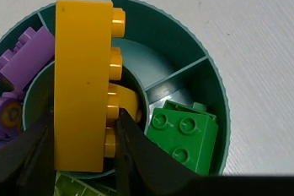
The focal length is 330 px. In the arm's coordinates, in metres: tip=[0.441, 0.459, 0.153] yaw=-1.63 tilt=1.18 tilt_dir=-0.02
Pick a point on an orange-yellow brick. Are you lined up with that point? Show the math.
Orange-yellow brick: at (80, 83)
Where the gripper would land, going straight down: (87, 116)
Offset right in the picture ≈ 0.003 m
Offset up in the picture ≈ 0.005 m
Picture right, in the arm's axes = (cos(yaw), sin(yaw)) = (cos(-1.63), sin(-1.63)) = (-0.059, -0.998)
Picture up, in the arm's axes = (-sin(yaw), cos(yaw)) = (0.998, -0.059)
Move = offset right × picture right + offset up × picture up = 0.003 × (-0.059, -0.998) + 0.005 × (0.998, -0.059) = (0.005, -0.003) m
Target = tip + move = (0.441, 0.459) + (0.005, -0.003) = (0.446, 0.456) m
Length of the move = √(0.005² + (-0.003)²) = 0.006 m
Lined up (within 0.02 m)? 0.006 < 0.02, so yes
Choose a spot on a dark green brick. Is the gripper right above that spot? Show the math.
Dark green brick: at (185, 133)
Where the gripper would land, going straight down: (87, 116)
Offset right in the picture ≈ 0.046 m
Offset up in the picture ≈ -0.005 m
Picture right, in the arm's axes = (cos(yaw), sin(yaw)) = (cos(-1.63), sin(-1.63)) = (-0.059, -0.998)
Picture up, in the arm's axes = (-sin(yaw), cos(yaw)) = (0.998, -0.059)
Move = offset right × picture right + offset up × picture up = 0.046 × (-0.059, -0.998) + (-0.005) × (0.998, -0.059) = (-0.008, -0.046) m
Target = tip + move = (0.441, 0.459) + (-0.008, -0.046) = (0.433, 0.413) m
Length of the move = √((-0.008)² + (-0.046)²) = 0.047 m
Lined up (within 0.02 m)? 0.047 ≥ 0.02, so no
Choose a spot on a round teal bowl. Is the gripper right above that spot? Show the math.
Round teal bowl: at (169, 40)
Where the gripper would land, going straight down: (87, 116)
Offset right in the picture ≈ 0.045 m
Offset up in the picture ≈ 0.057 m
Picture right, in the arm's axes = (cos(yaw), sin(yaw)) = (cos(-1.63), sin(-1.63)) = (-0.059, -0.998)
Picture up, in the arm's axes = (-sin(yaw), cos(yaw)) = (0.998, -0.059)
Move = offset right × picture right + offset up × picture up = 0.045 × (-0.059, -0.998) + 0.057 × (0.998, -0.059) = (0.054, -0.048) m
Target = tip + move = (0.441, 0.459) + (0.054, -0.048) = (0.495, 0.411) m
Length of the move = √(0.054² + (-0.048)²) = 0.072 m
Lined up (within 0.02 m)? 0.072 ≥ 0.02, so no
